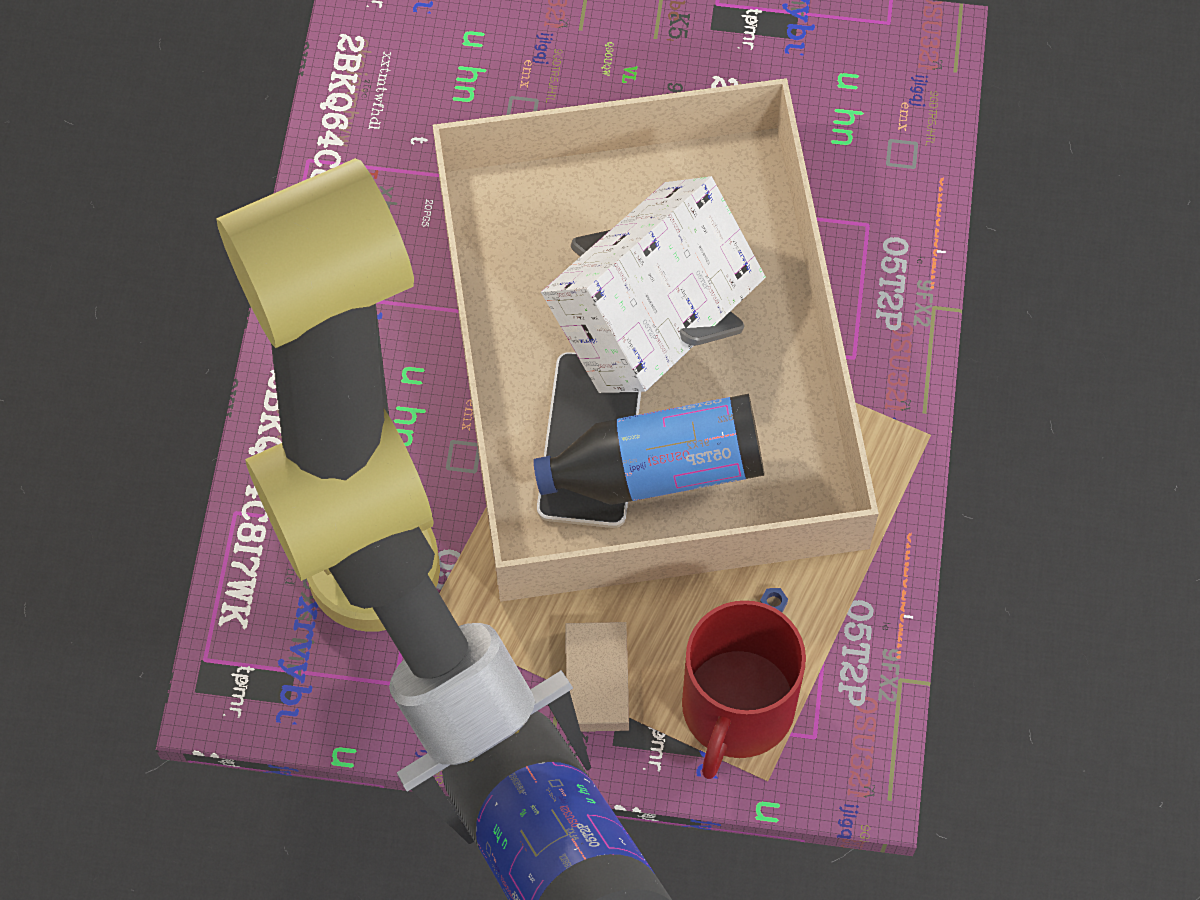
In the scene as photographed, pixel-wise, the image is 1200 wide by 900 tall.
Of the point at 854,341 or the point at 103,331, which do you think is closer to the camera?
the point at 854,341

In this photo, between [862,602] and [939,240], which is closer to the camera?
[862,602]

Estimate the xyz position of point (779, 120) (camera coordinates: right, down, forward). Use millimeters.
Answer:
(154, -283, 2176)

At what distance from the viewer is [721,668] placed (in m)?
1.997

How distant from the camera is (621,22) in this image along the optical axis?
7.365 feet

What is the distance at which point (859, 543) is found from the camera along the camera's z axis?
2026 millimetres

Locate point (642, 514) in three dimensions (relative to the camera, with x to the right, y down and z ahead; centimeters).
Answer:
(3.4, 5.2, 205.1)

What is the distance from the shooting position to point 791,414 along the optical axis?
6.844 ft

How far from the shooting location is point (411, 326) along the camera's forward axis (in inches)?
83.64

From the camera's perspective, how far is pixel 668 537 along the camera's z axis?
204.3 cm

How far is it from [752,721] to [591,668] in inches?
6.10

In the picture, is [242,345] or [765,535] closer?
[765,535]

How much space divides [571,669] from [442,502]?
0.608 feet

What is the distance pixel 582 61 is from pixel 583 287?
33.0cm

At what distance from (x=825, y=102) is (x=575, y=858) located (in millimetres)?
868

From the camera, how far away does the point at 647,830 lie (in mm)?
2584

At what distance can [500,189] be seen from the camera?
217.2 centimetres
